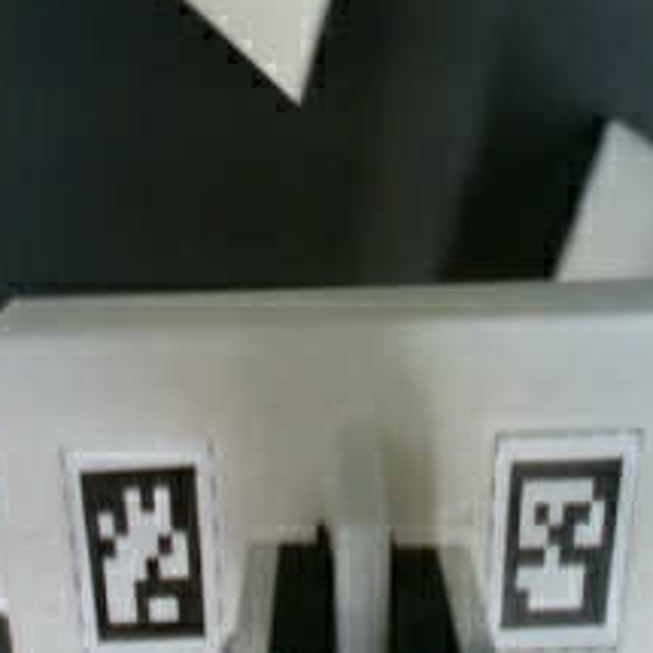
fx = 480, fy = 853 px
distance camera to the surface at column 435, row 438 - 82 mm
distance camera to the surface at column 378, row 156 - 164 mm
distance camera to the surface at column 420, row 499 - 83 mm
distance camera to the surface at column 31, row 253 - 175 mm
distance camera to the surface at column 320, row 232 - 171 mm
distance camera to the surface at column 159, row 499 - 83 mm
